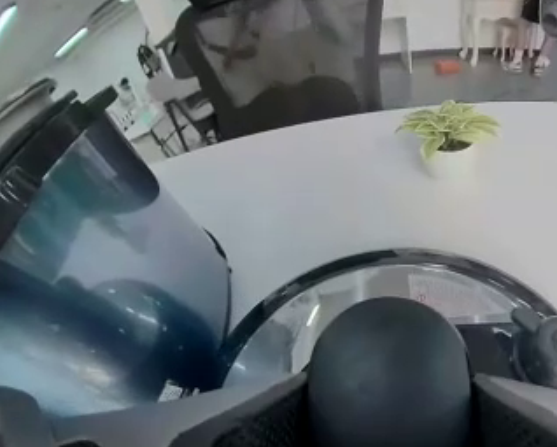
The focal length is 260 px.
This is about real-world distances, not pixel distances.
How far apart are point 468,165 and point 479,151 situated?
0.053m

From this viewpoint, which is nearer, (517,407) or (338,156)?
(517,407)

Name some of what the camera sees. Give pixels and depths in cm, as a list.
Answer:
- black knob (391, 407): 7.2 cm

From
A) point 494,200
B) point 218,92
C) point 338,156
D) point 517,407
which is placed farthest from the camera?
point 218,92

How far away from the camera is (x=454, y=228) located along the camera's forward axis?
0.194 meters

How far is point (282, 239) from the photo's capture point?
27.7 centimetres

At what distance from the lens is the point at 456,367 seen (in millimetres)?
72

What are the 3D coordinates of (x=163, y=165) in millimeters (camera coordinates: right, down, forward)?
(-237, -116, 573)

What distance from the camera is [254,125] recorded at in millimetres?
739

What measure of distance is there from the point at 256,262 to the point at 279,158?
6.86 inches

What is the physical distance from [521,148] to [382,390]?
1.038ft

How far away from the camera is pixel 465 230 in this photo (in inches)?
7.38

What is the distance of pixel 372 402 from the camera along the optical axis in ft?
0.248

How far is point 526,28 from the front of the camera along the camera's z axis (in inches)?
58.89

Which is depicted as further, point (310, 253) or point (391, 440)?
point (310, 253)

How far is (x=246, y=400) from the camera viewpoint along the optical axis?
0.081 metres

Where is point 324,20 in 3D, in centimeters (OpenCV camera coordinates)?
(6.8, -47.3, 55.1)
